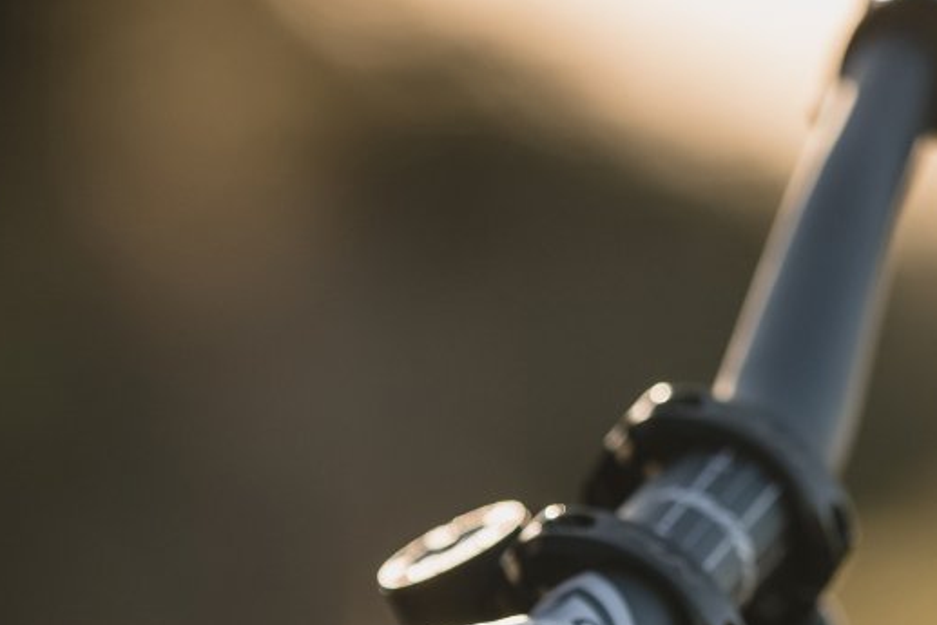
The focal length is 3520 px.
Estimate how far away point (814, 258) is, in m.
0.75
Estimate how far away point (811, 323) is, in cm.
73.8
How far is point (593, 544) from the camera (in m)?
0.64
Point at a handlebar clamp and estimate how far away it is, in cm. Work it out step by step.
Location: (767, 451)
Endpoints: (633, 404), (840, 566)
Size in pixels = sqrt((840 - 633)^2 + (566 - 404)^2) = 263 px
Actual size: about 5.2 cm
Distance from the camera = focal length * actual size / size in pixels = 3520 * 5.2 / 263 = 69.6 cm
